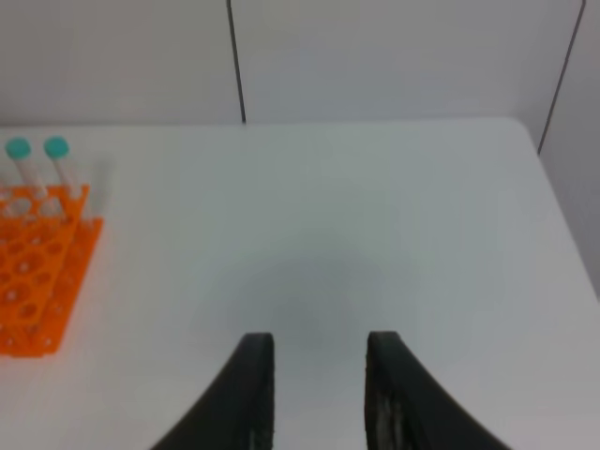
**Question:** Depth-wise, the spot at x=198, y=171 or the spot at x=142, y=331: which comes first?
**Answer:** the spot at x=142, y=331

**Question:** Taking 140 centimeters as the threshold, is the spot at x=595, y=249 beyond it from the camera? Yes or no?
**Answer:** no

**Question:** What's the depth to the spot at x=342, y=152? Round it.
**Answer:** approx. 69 centimeters

